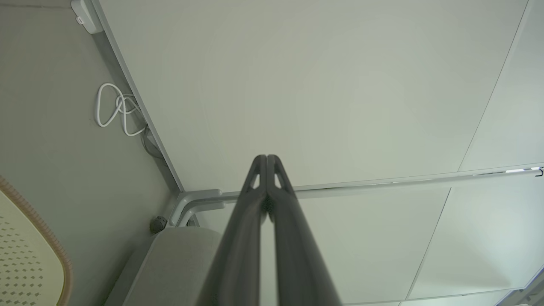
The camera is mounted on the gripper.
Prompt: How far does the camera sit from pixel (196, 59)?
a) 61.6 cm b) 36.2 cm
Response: a) 61.6 cm

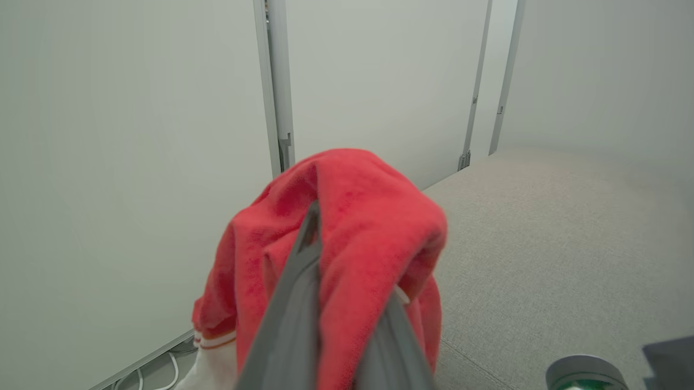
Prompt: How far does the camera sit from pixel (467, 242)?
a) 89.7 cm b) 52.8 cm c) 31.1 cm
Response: b) 52.8 cm

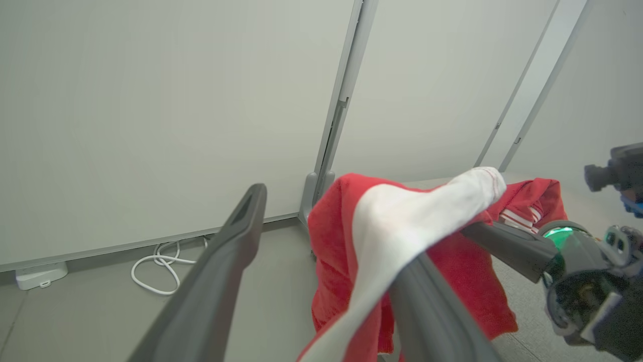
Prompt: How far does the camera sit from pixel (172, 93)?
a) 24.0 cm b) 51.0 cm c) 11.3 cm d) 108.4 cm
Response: b) 51.0 cm

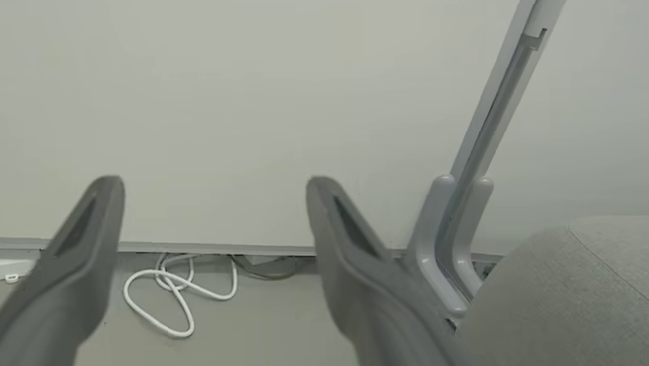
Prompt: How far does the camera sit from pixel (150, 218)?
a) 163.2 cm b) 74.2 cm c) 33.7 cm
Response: b) 74.2 cm

